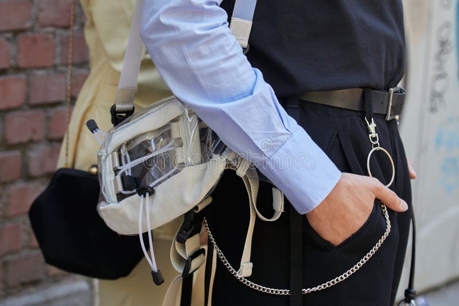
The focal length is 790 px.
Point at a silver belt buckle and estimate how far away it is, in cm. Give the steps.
Pixel: (391, 103)
Edges: (388, 120), (396, 86)
Apparent size = sqrt((396 - 388)**2 + (120 - 86)**2) = 35 px
True size ~ 5.3 cm
Distance from the camera = focal length * true size / apparent size = 790 * 5.3 / 35 = 119.6 cm
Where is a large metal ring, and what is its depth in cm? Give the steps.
Pixel: (389, 159)
Edges: (372, 148), (393, 182)
Apparent size = sqrt((393 - 372)**2 + (182 - 148)**2) = 40 px
True size ~ 5.9 cm
Distance from the camera = focal length * true size / apparent size = 790 * 5.9 / 40 = 116.5 cm
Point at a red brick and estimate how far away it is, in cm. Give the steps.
Pixel: (24, 126)
Edges: (4, 131), (45, 121)
Apparent size = sqrt((45 - 4)**2 + (131 - 121)**2) = 42 px
True size ~ 8.9 cm
Distance from the camera = focal length * true size / apparent size = 790 * 8.9 / 42 = 167.4 cm
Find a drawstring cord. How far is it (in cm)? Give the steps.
Pixel: (150, 240)
Edges: (142, 188), (155, 283)
Apparent size = sqrt((155 - 142)**2 + (283 - 188)**2) = 96 px
True size ~ 13.6 cm
Distance from the camera = focal length * true size / apparent size = 790 * 13.6 / 96 = 111.9 cm
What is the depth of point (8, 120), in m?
1.68
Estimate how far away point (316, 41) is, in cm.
112.8
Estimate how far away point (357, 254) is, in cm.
111.0
